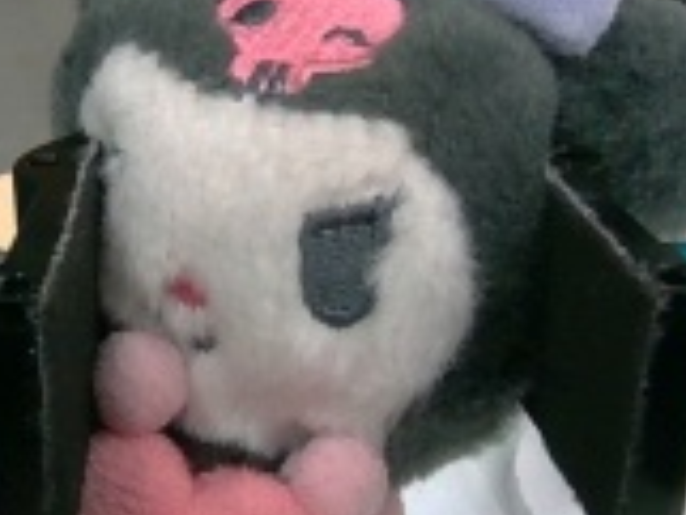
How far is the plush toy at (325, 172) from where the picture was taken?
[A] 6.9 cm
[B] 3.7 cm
A
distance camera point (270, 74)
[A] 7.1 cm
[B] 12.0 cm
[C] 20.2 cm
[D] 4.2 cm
A
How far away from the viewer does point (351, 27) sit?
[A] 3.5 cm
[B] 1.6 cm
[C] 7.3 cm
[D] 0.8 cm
C
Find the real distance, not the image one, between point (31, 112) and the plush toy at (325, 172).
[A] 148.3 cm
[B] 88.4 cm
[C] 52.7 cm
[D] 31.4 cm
A
